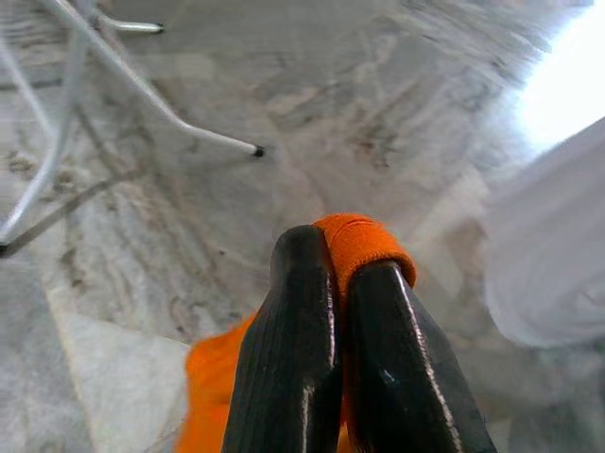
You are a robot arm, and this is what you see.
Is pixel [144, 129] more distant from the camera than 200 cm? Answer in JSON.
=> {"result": false}
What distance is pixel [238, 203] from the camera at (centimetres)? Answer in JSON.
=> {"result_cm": 90.0}
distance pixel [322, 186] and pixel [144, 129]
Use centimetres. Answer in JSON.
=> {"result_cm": 46.5}
